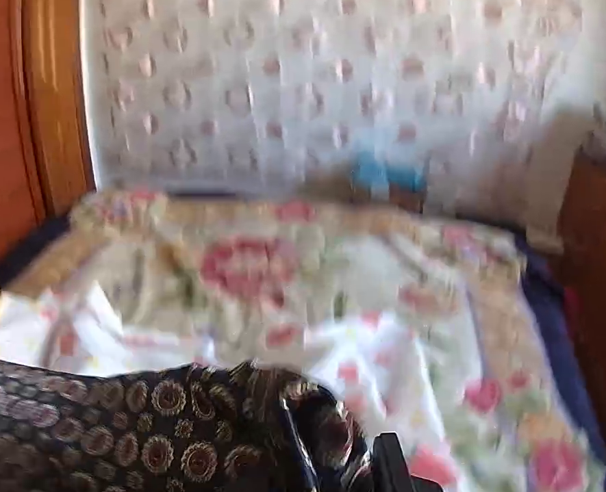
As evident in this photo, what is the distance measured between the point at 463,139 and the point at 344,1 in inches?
32.29

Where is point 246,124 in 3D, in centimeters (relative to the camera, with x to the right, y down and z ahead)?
(-27.1, -59.4, 198.3)

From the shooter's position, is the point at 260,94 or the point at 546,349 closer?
the point at 546,349

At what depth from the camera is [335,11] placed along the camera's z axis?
167.4 cm

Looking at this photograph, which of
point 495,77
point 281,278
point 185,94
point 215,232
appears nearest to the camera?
point 281,278

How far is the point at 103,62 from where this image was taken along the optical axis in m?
1.93

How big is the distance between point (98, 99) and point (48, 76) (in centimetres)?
36.6

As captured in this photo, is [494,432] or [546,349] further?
[546,349]

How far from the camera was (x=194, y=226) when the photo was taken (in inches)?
49.65

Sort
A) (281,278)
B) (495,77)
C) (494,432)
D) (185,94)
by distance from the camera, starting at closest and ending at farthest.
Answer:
1. (494,432)
2. (281,278)
3. (495,77)
4. (185,94)

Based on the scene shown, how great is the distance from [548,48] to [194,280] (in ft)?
5.61

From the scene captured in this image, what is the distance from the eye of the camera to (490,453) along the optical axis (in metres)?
0.59

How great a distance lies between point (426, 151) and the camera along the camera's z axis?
1856 mm

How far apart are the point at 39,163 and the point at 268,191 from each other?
3.700 feet

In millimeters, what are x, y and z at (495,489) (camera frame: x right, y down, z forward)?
(297, 363, 523)

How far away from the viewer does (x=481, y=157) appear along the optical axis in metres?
1.79

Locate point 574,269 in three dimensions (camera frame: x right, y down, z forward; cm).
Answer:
(111.0, 4.7, 150.1)

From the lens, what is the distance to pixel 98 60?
192.3 centimetres

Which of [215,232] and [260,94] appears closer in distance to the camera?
[215,232]

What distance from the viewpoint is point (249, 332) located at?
2.789 feet

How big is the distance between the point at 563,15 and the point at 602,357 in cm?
145.3

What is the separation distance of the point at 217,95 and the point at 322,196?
2.357ft

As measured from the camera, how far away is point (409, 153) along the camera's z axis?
188.1 centimetres
